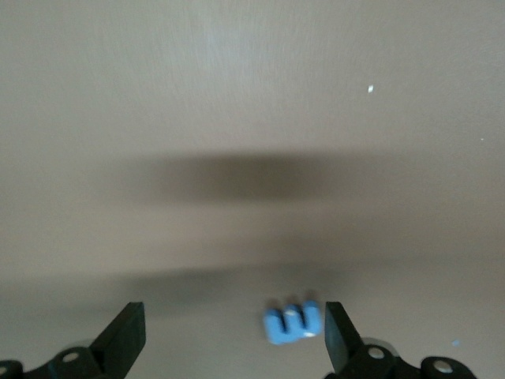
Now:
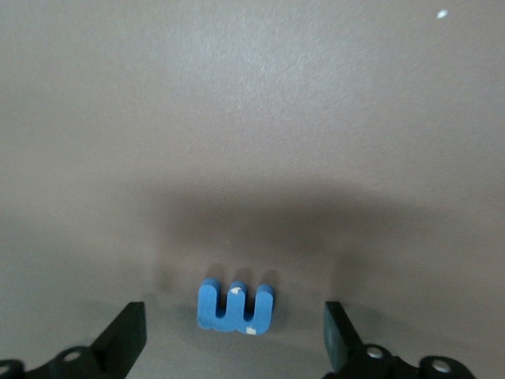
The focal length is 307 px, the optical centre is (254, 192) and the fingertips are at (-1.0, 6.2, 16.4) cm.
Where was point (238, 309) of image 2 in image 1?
[297, 324]
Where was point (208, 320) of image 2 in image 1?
[279, 338]
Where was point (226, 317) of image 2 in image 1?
[290, 332]
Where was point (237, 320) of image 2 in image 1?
[298, 331]
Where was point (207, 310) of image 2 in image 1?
[276, 332]
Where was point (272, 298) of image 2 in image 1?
[317, 308]
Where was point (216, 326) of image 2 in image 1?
[285, 340]
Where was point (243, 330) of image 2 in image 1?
[305, 335]
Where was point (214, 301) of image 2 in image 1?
[279, 325]
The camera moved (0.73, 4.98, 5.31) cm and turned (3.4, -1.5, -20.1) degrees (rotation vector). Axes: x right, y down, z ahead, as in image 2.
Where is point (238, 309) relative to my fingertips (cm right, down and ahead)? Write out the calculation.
In image 1: (297, 324)
Lens distortion: small
Without the rotation = (297, 324) rotated by (-3.4, 1.5, 20.1) degrees = (254, 355)
Parallax in y = 355 − 309 = 46 px
Pixels from centre = 355 − 192 = 163 px
Depth = (focal length × move down − pixels from centre × move ahead) ÷ parallax = (307 × 4.98 − 163 × 5.31) ÷ 46 = (1528.86 − 865.53) ÷ 46 = 663.33 ÷ 46 = 14.4 cm
Right of the camera = (x − centre x) × depth ÷ focal length = (238 − 254) × 14.4 ÷ 307 = -0.8 cm
Down from the camera = (y − centre y) × depth ÷ focal length = (309 − 192) × 14.4 ÷ 307 = 5.5 cm
Offset = (right, down, depth) − fingertips = (-0.8, 5.5, 14.4) − (-1.0, 6.2, 16.4) = (0.2, -0.7, -2.0) cm
Between the fingers? yes
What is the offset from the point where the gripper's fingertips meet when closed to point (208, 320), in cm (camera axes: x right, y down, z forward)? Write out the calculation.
In image 1: (279, 338)
Lens distortion: small
Without the rotation = (279, 338) rotated by (-3.4, 1.5, 20.1) degrees = (231, 362)
Parallax in y = 362 − 320 = 42 px
Pixels from centre = 362 − 192 = 170 px
Depth = (focal length × move down − pixels from centre × move ahead) ÷ parallax = (307 × 4.98 − 170 × 5.31) ÷ 42 = (1528.86 − 902.7) ÷ 42 = 626.16 ÷ 42 = 14.9 cm
Right of the camera = (x − centre x) × depth ÷ focal length = (208 − 254) × 14.9 ÷ 307 = -2.2 cm
Down from the camera = (y − centre y) × depth ÷ focal length = (320 − 192) × 14.9 ÷ 307 = 6.2 cm
Offset = (right, down, depth) − fingertips = (-2.2, 6.2, 14.9) − (-1.0, 6.2, 16.4) = (-1.2, 0.0, -1.5) cm
Between the fingers? yes
